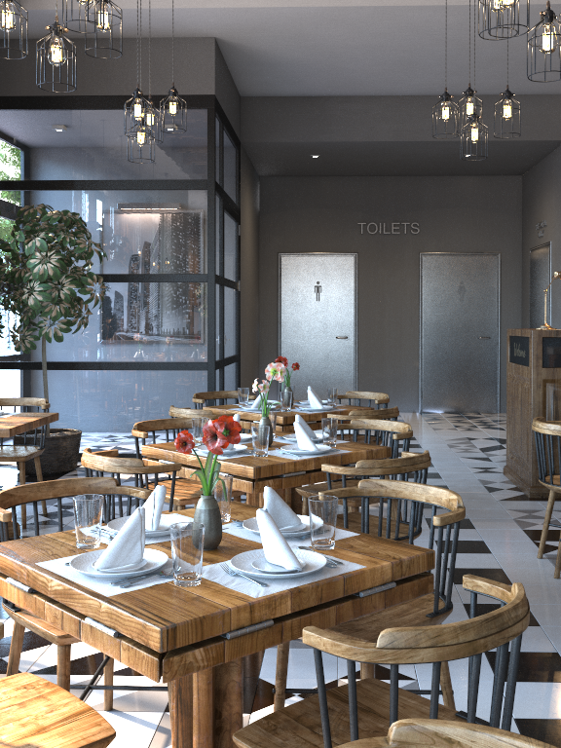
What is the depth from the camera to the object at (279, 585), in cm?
207.8
